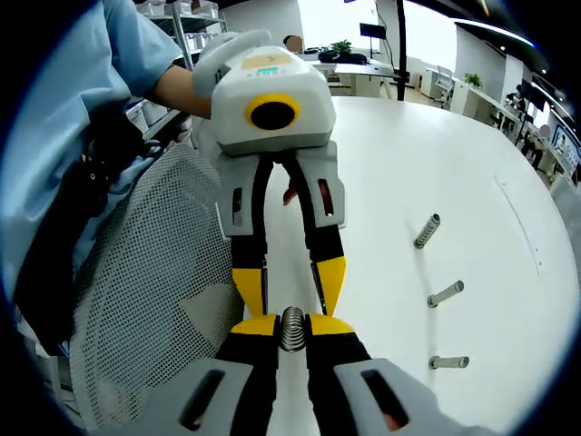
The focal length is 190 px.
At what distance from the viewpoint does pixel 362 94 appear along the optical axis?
2127 millimetres

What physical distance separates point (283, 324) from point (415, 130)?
551mm

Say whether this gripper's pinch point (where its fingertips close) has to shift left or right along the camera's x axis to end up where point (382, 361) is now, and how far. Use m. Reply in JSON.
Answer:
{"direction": "right", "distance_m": 0.029}

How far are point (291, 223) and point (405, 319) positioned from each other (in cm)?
19.1

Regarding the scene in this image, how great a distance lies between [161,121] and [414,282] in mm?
1724

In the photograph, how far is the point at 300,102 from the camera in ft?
0.26

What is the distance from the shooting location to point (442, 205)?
0.817 ft

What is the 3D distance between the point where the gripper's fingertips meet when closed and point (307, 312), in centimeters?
7.5

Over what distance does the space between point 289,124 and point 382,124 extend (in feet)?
1.49

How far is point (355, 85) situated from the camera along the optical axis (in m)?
2.07

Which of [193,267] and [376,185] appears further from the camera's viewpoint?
[376,185]

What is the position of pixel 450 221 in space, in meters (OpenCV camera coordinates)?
(0.250, -0.006, 0.230)

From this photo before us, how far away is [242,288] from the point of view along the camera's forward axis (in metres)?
0.12

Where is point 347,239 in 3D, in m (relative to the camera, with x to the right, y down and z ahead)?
(0.069, 0.018, 0.240)

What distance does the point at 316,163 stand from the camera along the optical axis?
0.422 feet

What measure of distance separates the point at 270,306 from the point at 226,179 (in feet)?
0.47

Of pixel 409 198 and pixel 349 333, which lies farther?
pixel 409 198

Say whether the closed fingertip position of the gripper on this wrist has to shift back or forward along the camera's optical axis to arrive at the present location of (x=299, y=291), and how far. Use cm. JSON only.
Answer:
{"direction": "forward", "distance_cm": 8.2}

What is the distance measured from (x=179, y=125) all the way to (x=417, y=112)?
1.87m

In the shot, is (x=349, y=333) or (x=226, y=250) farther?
(x=226, y=250)

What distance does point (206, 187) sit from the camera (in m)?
0.23

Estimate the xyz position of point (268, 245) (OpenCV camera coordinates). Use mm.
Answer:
(-33, 27, 248)

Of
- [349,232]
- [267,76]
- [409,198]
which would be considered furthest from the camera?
[409,198]

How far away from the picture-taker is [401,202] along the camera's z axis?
0.866 ft

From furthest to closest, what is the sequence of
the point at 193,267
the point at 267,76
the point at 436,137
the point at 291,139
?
the point at 436,137 > the point at 193,267 > the point at 291,139 > the point at 267,76

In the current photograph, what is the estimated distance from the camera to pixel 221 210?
0.415ft

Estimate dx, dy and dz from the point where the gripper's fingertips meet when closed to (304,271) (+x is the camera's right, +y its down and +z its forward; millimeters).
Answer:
(9, -8, 96)
